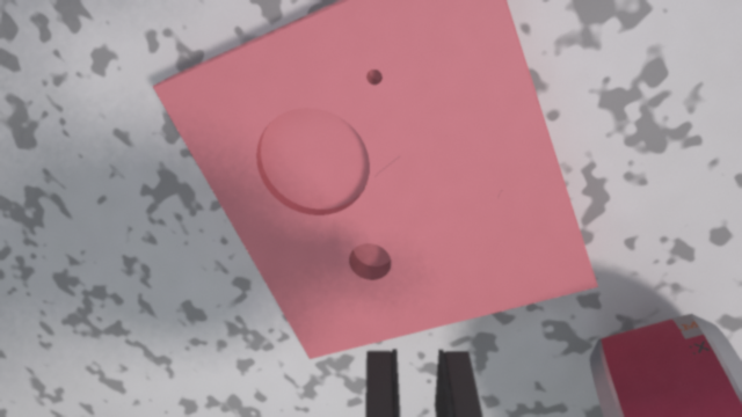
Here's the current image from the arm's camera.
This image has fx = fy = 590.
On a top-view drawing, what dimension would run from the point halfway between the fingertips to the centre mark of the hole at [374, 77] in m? 0.054 m
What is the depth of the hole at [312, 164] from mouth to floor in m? 0.004 m
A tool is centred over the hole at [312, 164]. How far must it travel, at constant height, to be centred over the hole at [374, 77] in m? 0.032 m
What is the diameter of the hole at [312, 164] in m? 0.034 m
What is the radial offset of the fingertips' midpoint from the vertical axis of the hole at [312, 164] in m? 0.043 m
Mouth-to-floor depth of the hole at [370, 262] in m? 0.008 m
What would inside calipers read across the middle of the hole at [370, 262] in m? 0.013 m
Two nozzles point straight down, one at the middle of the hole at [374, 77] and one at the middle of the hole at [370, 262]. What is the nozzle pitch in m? 0.058 m
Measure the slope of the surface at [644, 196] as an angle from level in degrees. 0 degrees
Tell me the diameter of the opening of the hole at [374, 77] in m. 0.004 m
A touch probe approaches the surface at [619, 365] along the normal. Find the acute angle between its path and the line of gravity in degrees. 86 degrees
